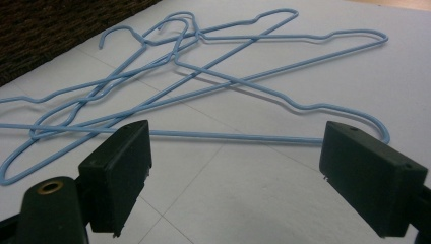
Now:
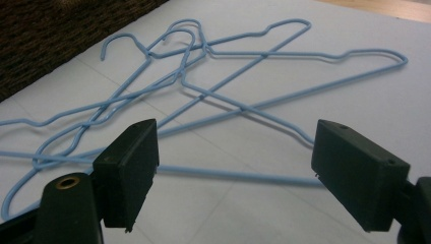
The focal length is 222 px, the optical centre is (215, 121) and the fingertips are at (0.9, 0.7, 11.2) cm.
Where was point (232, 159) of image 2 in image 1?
[221, 124]
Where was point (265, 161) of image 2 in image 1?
[253, 125]
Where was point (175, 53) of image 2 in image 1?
[170, 40]
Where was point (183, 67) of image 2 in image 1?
[176, 49]
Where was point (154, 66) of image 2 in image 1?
[149, 52]
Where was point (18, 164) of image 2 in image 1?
[15, 137]
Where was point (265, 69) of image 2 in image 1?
[255, 50]
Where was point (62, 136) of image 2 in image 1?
[59, 111]
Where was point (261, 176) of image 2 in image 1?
[249, 138]
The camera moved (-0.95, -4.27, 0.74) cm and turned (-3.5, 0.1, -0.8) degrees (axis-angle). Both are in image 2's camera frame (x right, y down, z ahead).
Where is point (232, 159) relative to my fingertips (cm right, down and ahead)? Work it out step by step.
Match in image 1: (221, 124)
Lens distortion: small
Corrected for the turn = (221, 124) rotated by (3.5, -0.1, 0.8) degrees = (221, 111)
Shift in y = 111 − 159 = -48 px
Pixels from centre = 111 − 121 = -10 px
Depth = (focal length × move down − pixels from centre × move ahead) / shift = (222 × (-4.27) − (-10) × 0.74) / (-48) = (-947.94 − (-7.4)) / (-48) = -940.54 / (-48) = 19.6 cm
Right of the camera = (x − centre x) × depth / focal length = (232 − 215) × 19.6 / 222 = 1.5 cm
Down from the camera = (y − centre y) × depth / focal length = (159 − 121) × 19.6 / 222 = 3.4 cm
From the fingertips = (right, down, depth) − fingertips = (1.5, 3.4, 19.6) − (0.9, 0.7, 11.2) = (0.6, 2.7, 8.4) cm
Between the fingers? no
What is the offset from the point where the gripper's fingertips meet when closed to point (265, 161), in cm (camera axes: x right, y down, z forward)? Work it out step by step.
Match in image 1: (253, 125)
Lens distortion: small
Corrected for the turn = (253, 125) rotated by (3.5, -0.1, 0.8) degrees = (253, 112)
Shift in y = 112 − 161 = -49 px
Pixels from centre = 112 − 121 = -9 px
Depth = (focal length × move down − pixels from centre × move ahead) / shift = (222 × (-4.27) − (-9) × 0.74) / (-49) = (-947.94 − (-6.66)) / (-49) = -941.28 / (-49) = 19.2 cm
Right of the camera = (x − centre x) × depth / focal length = (265 − 215) × 19.2 / 222 = 4.3 cm
Down from the camera = (y − centre y) × depth / focal length = (161 − 121) × 19.2 / 222 = 3.5 cm
From the fingertips = (right, down, depth) − fingertips = (4.3, 3.5, 19.2) − (0.9, 0.7, 11.2) = (3.4, 2.8, 8.0) cm
Between the fingers? no
